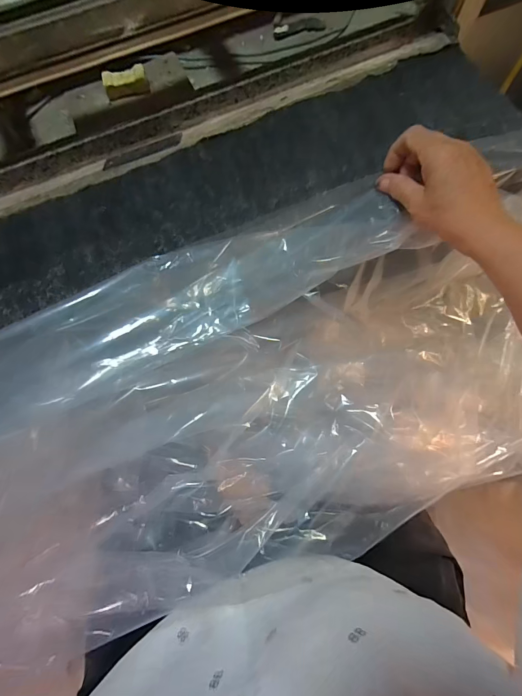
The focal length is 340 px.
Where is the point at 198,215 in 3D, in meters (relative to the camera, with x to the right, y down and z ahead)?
(-0.068, -0.144, 0.373)

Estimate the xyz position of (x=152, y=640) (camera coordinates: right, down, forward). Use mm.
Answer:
(-98, 265, 309)

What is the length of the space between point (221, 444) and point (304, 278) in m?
0.192

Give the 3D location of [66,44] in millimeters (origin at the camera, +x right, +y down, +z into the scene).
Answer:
(-177, -278, 312)

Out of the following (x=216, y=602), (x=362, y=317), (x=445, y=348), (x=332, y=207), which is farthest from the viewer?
(x=445, y=348)

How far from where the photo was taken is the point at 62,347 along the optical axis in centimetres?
28.7

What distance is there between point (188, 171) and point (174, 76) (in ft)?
0.423

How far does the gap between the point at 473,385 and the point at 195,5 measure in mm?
520

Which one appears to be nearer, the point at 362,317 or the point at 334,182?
the point at 334,182

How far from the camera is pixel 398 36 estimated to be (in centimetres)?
42.3

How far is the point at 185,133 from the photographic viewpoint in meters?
0.412

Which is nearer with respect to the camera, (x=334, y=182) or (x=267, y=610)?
(x=267, y=610)

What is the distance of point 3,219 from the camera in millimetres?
384

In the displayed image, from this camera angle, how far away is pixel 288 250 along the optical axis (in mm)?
353

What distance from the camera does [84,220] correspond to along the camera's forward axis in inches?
14.84

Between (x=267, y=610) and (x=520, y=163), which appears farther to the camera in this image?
(x=520, y=163)

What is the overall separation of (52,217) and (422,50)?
496 millimetres

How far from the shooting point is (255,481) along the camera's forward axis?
0.366 meters

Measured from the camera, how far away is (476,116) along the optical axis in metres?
0.398

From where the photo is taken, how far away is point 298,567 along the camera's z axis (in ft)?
1.127

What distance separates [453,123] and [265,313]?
0.328 m

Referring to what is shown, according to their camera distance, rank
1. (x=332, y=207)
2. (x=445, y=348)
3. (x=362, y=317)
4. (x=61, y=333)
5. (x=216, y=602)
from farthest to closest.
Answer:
(x=445, y=348) > (x=362, y=317) > (x=332, y=207) > (x=216, y=602) > (x=61, y=333)

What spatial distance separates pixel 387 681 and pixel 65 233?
0.462 metres
